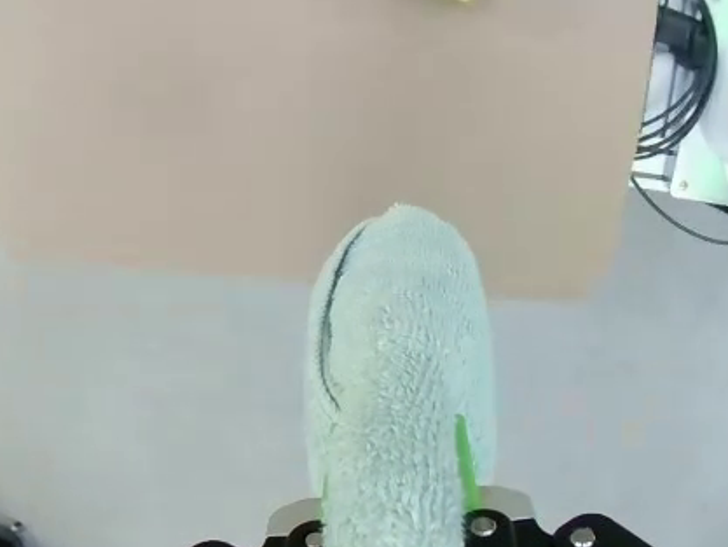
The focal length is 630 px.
Please tell me the depth of the worktop near (x=213, y=84) as seen from the camera. No need to be exact. Tell me briefly.

Looks like 484 mm.

What depth does the camera see the teal towel near (x=397, y=381) at? No need to be exact. Tell me briefly.

That's 133 mm.

Tell me whether point (x=700, y=359) is closer to the camera than point (x=14, y=35).

No.

